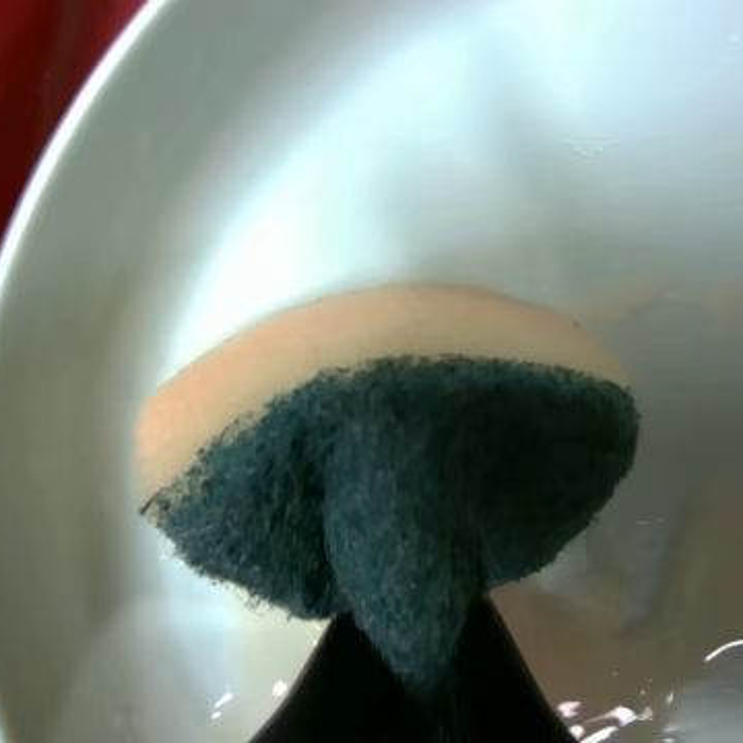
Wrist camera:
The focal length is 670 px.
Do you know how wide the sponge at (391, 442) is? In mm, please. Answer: about 50 mm
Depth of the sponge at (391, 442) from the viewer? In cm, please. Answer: about 7.8 cm
